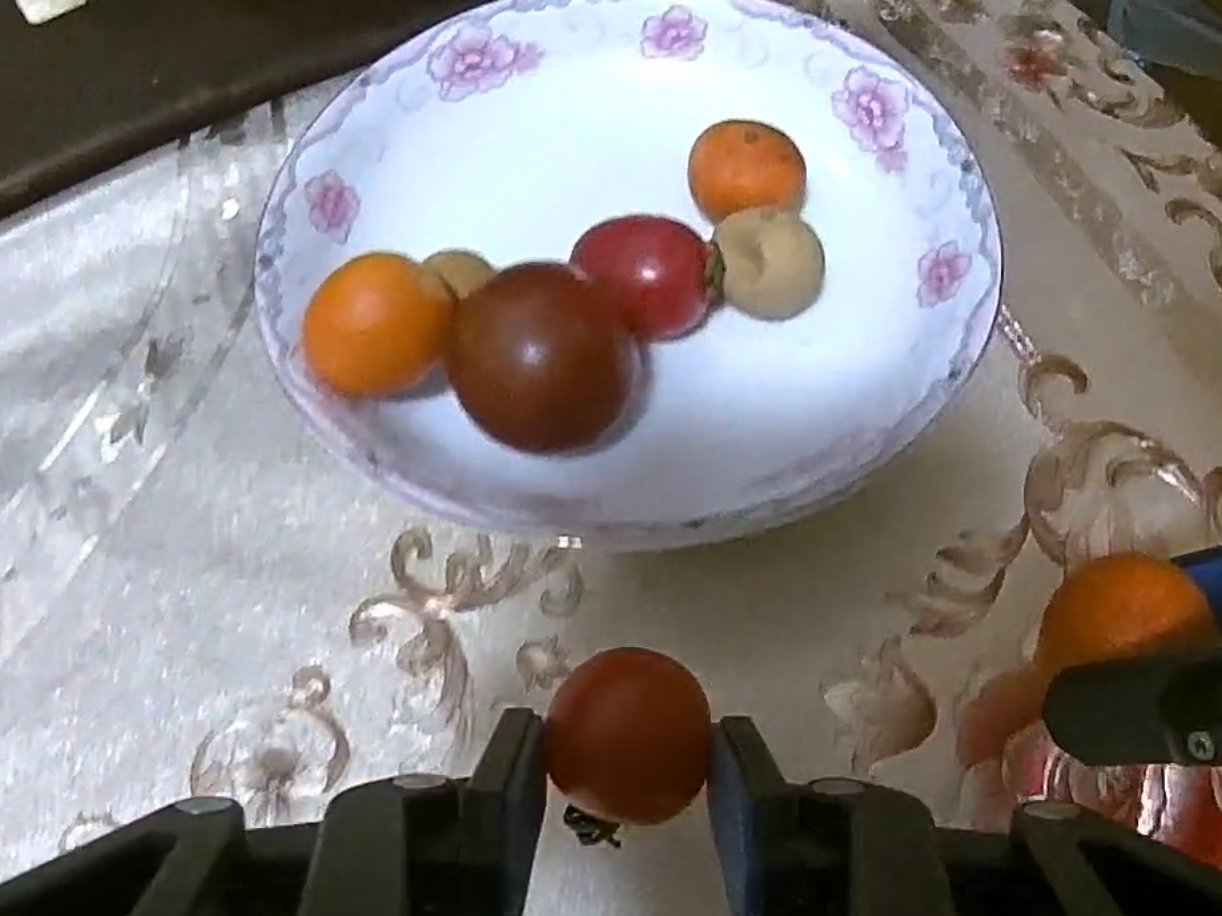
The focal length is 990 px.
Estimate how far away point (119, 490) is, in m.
0.23
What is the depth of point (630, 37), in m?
0.27
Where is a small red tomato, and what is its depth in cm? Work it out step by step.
Pixel: (627, 735)
Edges: (616, 823), (640, 649)
Apparent size = √((640 - 616)² + (823 - 649)²) = 176 px
Physical size ≈ 2.6 cm
Distance = focal length · physical size / apparent size = 990 · 2.6 / 176 = 14.6 cm
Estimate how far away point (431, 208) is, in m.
0.26
